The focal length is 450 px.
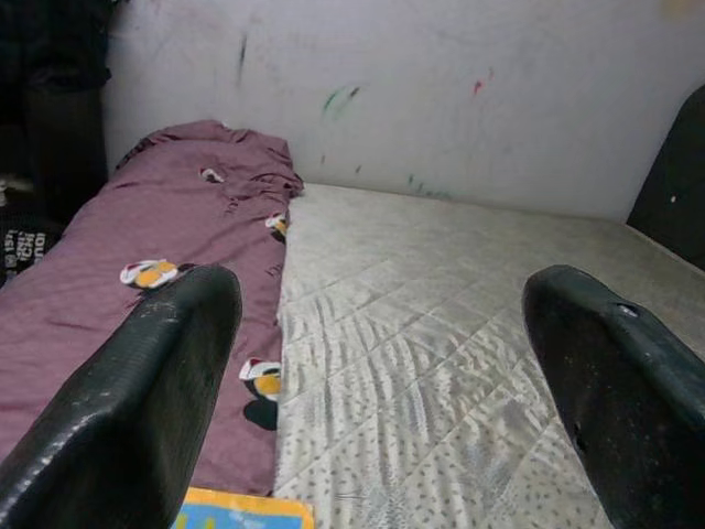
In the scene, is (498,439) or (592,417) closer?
(592,417)

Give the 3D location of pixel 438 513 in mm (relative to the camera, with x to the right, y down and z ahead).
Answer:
(95, 280, 500)

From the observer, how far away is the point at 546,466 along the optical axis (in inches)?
22.88

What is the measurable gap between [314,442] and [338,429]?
1.51 inches

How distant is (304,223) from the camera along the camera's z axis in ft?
3.75

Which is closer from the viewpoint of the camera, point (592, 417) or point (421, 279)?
point (592, 417)

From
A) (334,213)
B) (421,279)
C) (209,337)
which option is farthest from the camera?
(334,213)

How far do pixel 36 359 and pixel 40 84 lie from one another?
0.66 m

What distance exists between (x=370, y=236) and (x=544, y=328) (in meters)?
1.05

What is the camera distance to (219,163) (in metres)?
1.21

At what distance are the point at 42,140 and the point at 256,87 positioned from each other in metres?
0.57

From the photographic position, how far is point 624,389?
0.07 m

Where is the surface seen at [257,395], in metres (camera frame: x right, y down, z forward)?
(-0.127, 0.171, 0.582)

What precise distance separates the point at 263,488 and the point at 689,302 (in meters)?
1.16

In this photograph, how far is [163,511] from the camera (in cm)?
6.8

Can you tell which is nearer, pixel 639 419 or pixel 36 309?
pixel 639 419

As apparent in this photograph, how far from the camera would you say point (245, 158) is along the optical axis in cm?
125.0

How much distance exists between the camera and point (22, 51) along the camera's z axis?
891 millimetres

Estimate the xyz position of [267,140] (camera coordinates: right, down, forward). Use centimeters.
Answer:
(-26.1, -36.7, 133.6)

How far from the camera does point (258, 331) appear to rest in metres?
0.70

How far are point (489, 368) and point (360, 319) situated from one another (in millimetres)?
236

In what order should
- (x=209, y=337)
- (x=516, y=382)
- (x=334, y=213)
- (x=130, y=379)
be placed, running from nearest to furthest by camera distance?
(x=130, y=379) → (x=209, y=337) → (x=516, y=382) → (x=334, y=213)

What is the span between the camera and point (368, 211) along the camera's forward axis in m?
1.30
